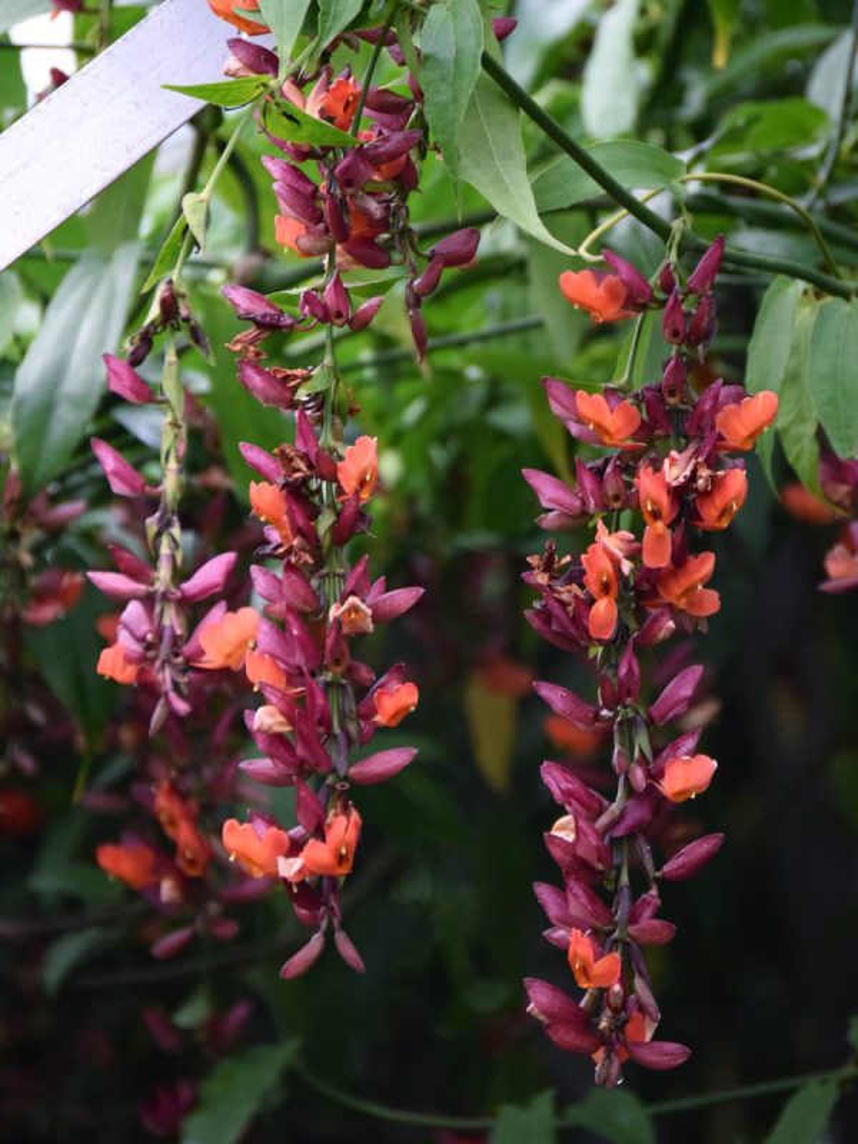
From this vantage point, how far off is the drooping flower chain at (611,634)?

Approximately 62.3 cm.

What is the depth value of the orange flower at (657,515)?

Approximately 62.9 cm.

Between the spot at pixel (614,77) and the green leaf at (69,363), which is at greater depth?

The spot at pixel (614,77).

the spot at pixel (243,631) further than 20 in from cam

Yes.

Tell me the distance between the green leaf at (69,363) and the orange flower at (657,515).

Approximately 28.5 cm.

